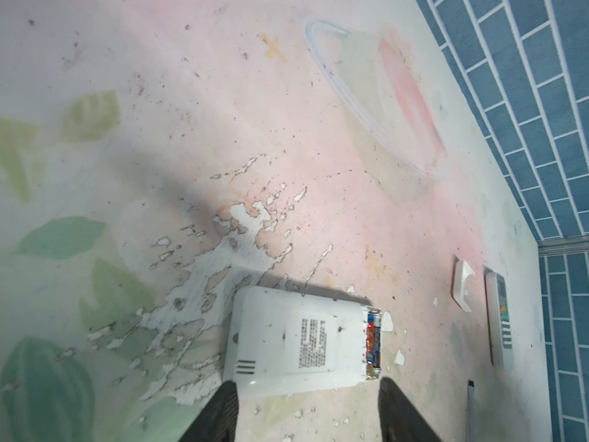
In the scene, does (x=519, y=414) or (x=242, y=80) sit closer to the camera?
(x=242, y=80)

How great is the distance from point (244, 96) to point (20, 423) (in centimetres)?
18.3

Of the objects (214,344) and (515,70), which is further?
(515,70)

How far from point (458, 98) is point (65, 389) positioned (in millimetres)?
602

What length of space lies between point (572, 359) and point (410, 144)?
28.00 inches

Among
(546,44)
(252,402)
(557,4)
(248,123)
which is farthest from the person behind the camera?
(546,44)

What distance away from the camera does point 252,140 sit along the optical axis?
0.18m

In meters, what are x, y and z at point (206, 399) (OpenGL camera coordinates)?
(-0.045, -0.086, -0.129)

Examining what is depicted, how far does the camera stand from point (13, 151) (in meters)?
0.11

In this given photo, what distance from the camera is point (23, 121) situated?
0.11 m

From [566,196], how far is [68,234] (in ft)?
2.97

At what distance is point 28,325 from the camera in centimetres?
9.9

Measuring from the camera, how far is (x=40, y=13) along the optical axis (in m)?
0.12

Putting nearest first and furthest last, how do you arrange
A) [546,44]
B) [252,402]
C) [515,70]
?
1. [252,402]
2. [546,44]
3. [515,70]

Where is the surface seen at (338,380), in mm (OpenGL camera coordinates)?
(29, -99, -162)

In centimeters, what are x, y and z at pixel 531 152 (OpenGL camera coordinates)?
(52.5, 14.0, -55.8)

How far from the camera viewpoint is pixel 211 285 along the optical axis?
0.466 feet

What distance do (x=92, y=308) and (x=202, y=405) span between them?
0.221 ft

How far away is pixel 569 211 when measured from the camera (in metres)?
0.63

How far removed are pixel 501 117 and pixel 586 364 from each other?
573 millimetres

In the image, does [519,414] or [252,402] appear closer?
[252,402]

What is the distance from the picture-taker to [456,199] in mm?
381

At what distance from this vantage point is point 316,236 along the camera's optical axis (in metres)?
0.20
